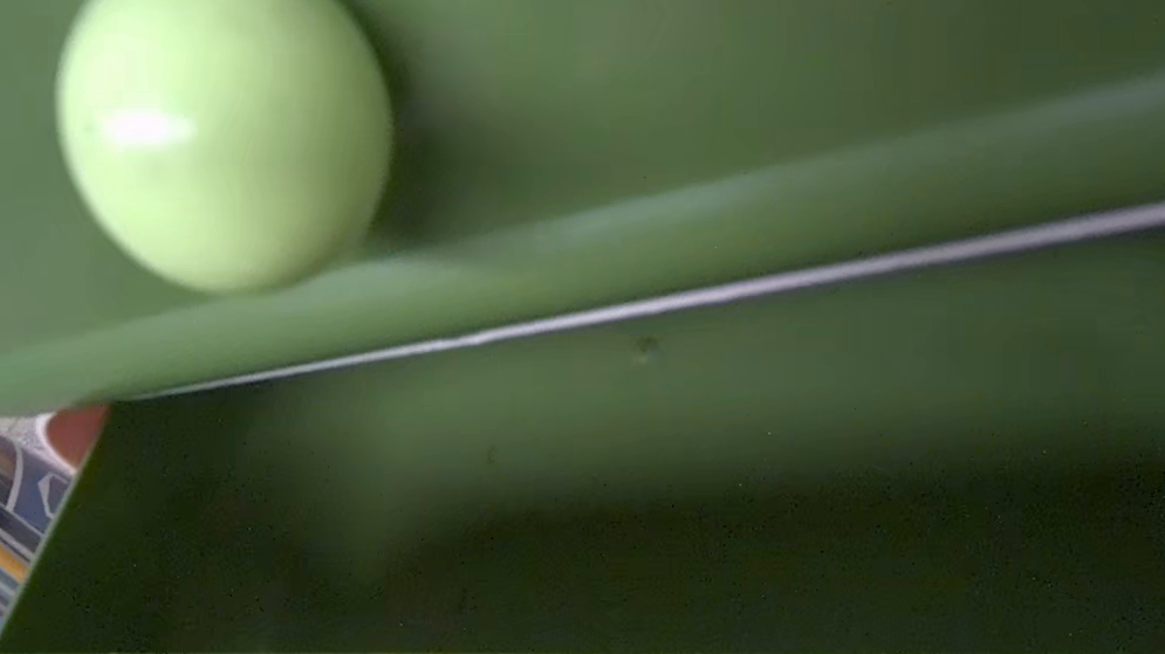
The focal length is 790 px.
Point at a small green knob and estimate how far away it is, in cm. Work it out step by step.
Pixel: (226, 128)
Endpoints: (64, 149), (382, 83)
Apparent size = √((382 − 64)² + (149 − 83)²) = 325 px
Actual size ≈ 2.3 cm
Distance from the camera = focal length × actual size / apparent size = 790 × 2.3 / 325 = 5.6 cm
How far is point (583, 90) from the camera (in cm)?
6.3
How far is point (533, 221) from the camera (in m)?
0.07
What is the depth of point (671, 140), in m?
0.07
